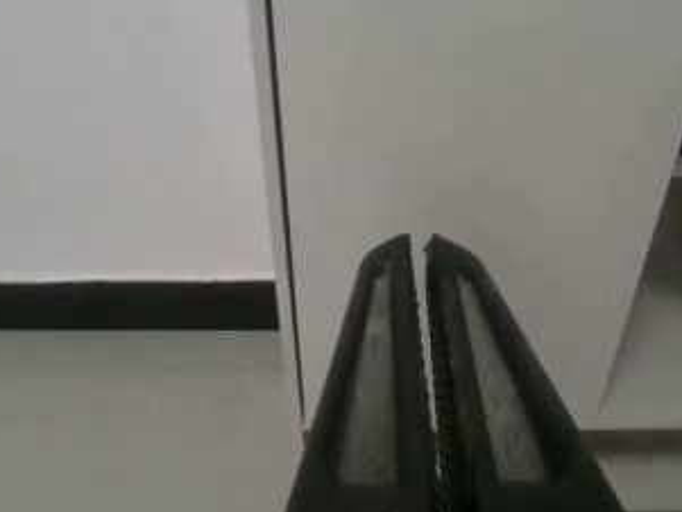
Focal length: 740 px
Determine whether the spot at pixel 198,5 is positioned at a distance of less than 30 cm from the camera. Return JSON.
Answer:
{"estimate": false}
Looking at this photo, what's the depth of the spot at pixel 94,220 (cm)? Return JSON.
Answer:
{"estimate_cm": 74.1}
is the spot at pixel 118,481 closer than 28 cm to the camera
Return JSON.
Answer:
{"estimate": false}
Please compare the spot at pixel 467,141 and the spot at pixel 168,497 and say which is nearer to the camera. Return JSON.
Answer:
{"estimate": "spot at pixel 467,141"}
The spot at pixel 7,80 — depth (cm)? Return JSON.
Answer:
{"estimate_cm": 65.7}
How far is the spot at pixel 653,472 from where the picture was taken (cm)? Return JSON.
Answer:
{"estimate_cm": 65.9}
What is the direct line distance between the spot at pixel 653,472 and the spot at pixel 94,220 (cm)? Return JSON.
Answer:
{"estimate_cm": 58.1}
